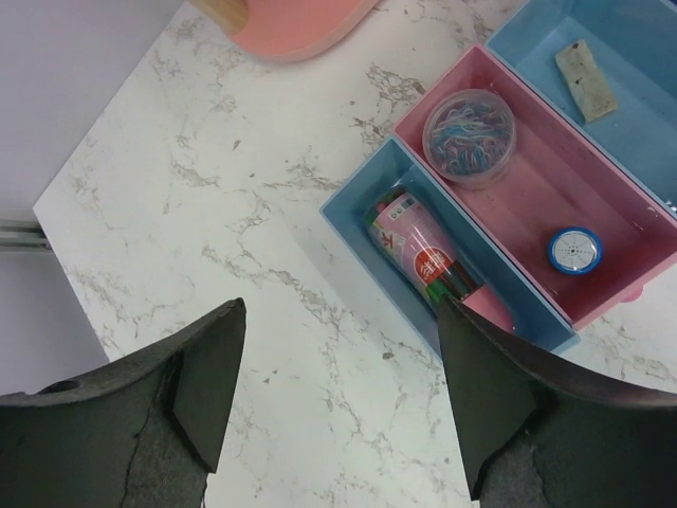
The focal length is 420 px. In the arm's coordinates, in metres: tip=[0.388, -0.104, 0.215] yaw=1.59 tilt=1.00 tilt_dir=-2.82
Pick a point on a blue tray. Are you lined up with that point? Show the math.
Blue tray: at (630, 34)
Where the gripper would land if lowered straight down: (449, 290)
Gap right in the picture ≈ 0.124 m
Gap up in the picture ≈ 0.164 m
Picture right, in the arm's axes = (cos(yaw), sin(yaw)) = (cos(1.59), sin(1.59)) = (-0.019, 1.000)
Picture up, in the arm's axes = (-sin(yaw), cos(yaw)) = (-1.000, -0.019)
Move = gap right × picture right + gap up × picture up = 0.124 × (-0.019, 1.000) + 0.164 × (-1.000, -0.019) = (-0.166, 0.121) m
New position = tip + move = (0.388, -0.104) + (-0.166, 0.121) = (0.222, 0.017) m
Length of the move = √((-0.166)² + 0.121²) = 0.205 m
Lined up (within 0.02 m)? 0.205 ≥ 0.02, so no
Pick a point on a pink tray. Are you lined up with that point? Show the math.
Pink tray: at (561, 184)
Where the gripper would land if lowered straight down: (449, 290)
Gap right in the picture ≈ 0.082 m
Gap up in the picture ≈ 0.075 m
Picture right, in the arm's axes = (cos(yaw), sin(yaw)) = (cos(1.59), sin(1.59)) = (-0.019, 1.000)
Picture up, in the arm's axes = (-sin(yaw), cos(yaw)) = (-1.000, -0.019)
Move = gap right × picture right + gap up × picture up = 0.082 × (-0.019, 1.000) + 0.075 × (-1.000, -0.019) = (-0.077, 0.081) m
New position = tip + move = (0.388, -0.104) + (-0.077, 0.081) = (0.311, -0.023) m
Length of the move = √((-0.077)² + 0.081²) = 0.112 m
Lined up (within 0.02 m)? 0.112 ≥ 0.02, so no
